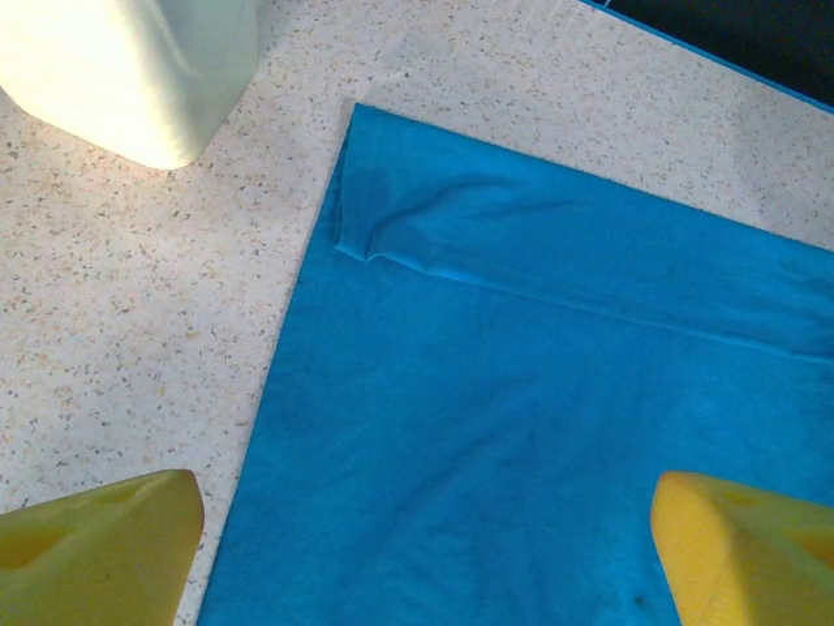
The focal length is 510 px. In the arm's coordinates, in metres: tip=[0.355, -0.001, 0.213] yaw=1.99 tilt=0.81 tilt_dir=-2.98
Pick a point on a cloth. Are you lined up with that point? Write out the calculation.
Cloth: at (523, 335)
Spot straight below the gripper: (332, 480)
Error right in the picture ≈ 0.117 m
Error up in the picture ≈ 0.089 m
Picture right, in the arm's axes = (cos(yaw), sin(yaw)) = (cos(1.99), sin(1.99)) = (-0.407, 0.913)
Picture up, in the arm's axes = (-sin(yaw), cos(yaw)) = (-0.913, -0.407)
Move = error right × picture right + error up × picture up = 0.117 × (-0.407, 0.913) + 0.089 × (-0.913, -0.407) = (-0.129, 0.071) m
Goal = tip + move = (0.355, -0.001) + (-0.129, 0.071) = (0.226, 0.070) m
Distance to move = √((-0.129)² + 0.071²) = 0.147 m
Lined up (within 0.02 m)? 0.147 ≥ 0.02, so no
